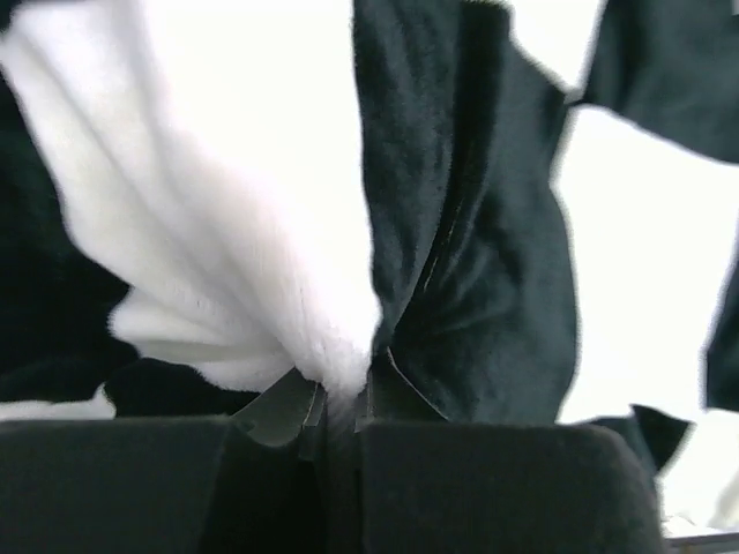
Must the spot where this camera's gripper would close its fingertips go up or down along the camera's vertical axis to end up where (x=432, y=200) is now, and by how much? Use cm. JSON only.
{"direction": "up", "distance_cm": 4.5}

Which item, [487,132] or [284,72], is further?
[487,132]

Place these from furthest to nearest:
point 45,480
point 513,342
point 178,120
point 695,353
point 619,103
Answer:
point 695,353, point 619,103, point 513,342, point 178,120, point 45,480

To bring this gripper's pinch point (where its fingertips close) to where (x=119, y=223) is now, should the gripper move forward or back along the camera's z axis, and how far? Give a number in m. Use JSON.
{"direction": "back", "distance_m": 0.025}

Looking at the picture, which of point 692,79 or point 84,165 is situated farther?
point 692,79

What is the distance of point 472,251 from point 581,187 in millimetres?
74

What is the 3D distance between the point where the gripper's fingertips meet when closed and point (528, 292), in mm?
71

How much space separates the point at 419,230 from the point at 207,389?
81 mm

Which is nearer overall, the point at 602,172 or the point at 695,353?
the point at 602,172

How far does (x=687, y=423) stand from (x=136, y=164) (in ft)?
1.083

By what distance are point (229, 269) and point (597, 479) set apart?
0.108m

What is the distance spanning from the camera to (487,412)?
6.26 inches

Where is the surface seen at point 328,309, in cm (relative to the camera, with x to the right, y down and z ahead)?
(-1.1, 0.7, 11.3)

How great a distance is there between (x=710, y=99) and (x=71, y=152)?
269mm

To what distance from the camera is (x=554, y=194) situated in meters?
0.189

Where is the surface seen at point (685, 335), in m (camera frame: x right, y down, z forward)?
(0.180, 0.030, 0.258)

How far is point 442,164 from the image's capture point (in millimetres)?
150

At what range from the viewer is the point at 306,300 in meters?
0.114

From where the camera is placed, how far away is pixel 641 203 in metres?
0.219

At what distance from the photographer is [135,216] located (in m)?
0.125

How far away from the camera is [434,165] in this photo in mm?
147

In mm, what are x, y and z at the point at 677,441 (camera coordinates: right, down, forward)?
(195, 102, 287)

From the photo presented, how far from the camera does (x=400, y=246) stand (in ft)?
0.458

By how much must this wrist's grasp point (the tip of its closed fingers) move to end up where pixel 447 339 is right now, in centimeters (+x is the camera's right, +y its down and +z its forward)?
(3.3, 0.1, 1.0)

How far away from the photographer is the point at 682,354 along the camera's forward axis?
26.2 cm

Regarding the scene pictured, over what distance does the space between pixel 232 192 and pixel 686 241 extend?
23.8cm

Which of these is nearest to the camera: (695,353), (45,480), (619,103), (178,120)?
(45,480)
